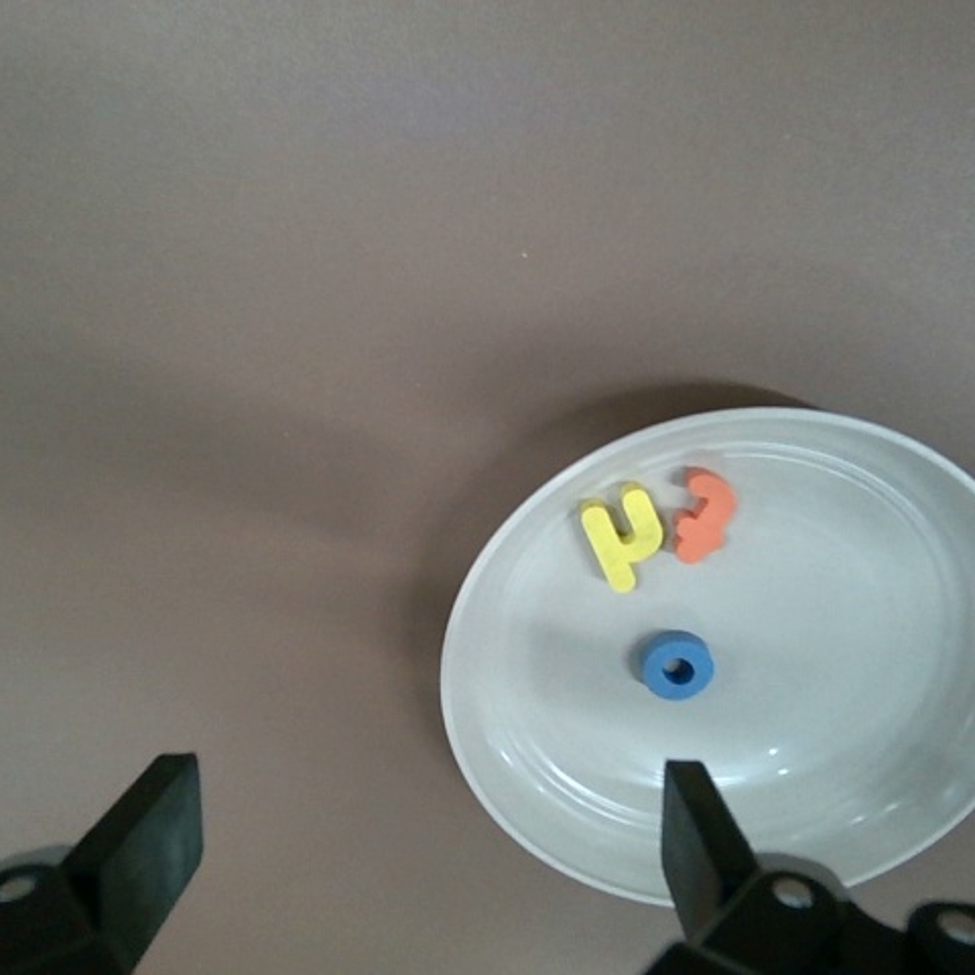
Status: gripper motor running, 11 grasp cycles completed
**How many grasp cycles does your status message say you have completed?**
11 grasp cycles

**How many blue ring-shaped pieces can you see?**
Just one

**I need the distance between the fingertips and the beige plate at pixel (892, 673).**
about 7.5 inches

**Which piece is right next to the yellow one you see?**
The orange curvy piece

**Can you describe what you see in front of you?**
A pale oval plate rests on a plain brownish-grey surface, holding a few small colourful pieces. Two dark gripper fingers reach in from the bottom of the view.

